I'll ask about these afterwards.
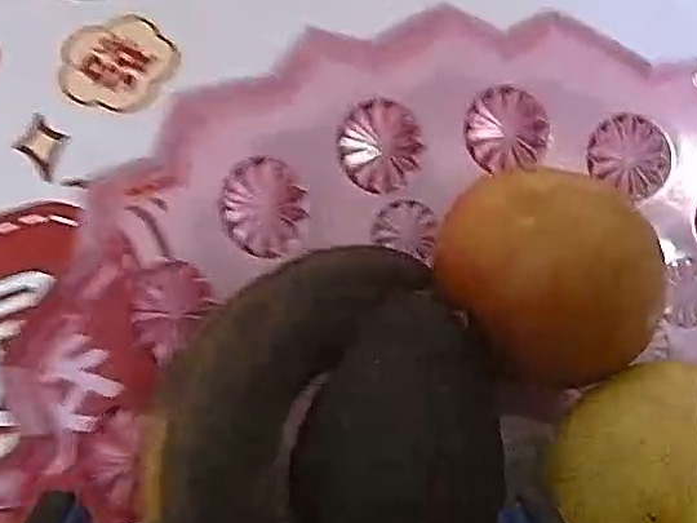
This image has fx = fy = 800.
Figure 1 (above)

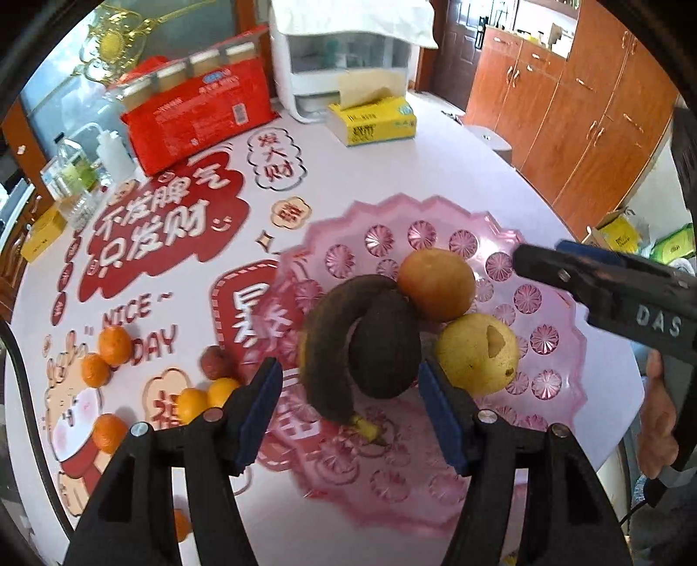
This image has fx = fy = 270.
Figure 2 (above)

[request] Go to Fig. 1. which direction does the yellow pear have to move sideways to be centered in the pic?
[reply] left
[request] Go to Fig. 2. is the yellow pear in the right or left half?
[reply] right
